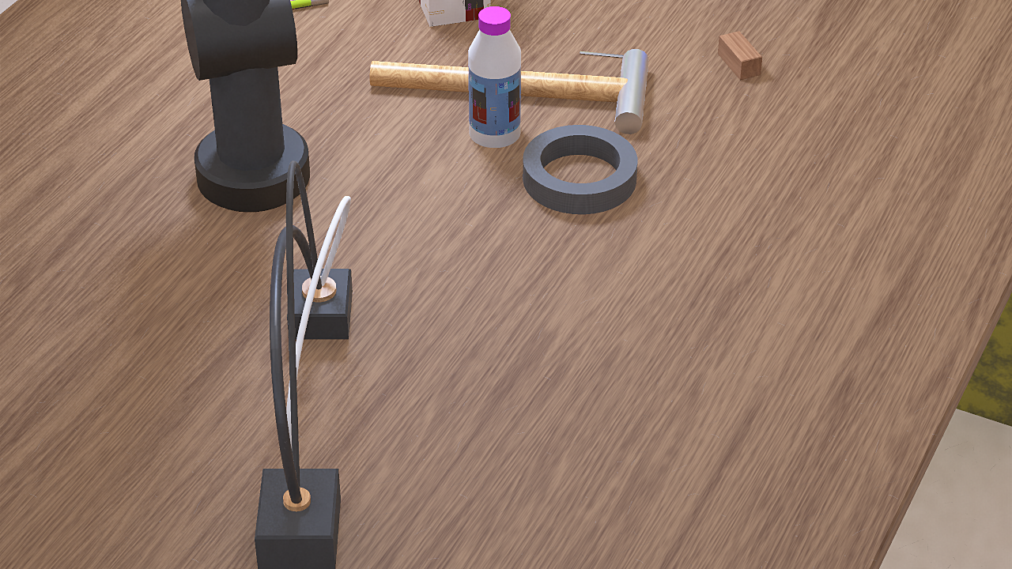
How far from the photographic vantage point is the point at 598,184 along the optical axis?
193.8cm

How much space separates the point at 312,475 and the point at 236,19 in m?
0.44

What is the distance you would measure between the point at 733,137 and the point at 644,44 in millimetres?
179

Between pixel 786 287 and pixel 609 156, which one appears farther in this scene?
pixel 609 156

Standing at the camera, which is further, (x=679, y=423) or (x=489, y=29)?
(x=489, y=29)

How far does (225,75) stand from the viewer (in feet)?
6.12

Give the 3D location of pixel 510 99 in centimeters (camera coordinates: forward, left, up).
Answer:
(198.9, -0.4, 17.7)

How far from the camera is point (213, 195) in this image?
1.94 m

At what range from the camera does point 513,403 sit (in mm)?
1749

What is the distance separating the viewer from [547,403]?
68.86 inches

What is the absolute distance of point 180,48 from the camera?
2149 millimetres

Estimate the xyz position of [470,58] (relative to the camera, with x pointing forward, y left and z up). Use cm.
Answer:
(197.0, 3.4, 21.6)

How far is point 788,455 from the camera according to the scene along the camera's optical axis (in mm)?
1703

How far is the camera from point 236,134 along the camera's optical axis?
1.91 m

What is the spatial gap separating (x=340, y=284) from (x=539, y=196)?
235 mm

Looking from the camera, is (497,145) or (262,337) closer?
(262,337)

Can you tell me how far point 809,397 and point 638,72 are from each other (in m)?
0.46

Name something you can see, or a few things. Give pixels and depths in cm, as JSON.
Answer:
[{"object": "bottle", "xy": [494, 81], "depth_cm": 196.9}, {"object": "block", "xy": [739, 55], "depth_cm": 209.9}]
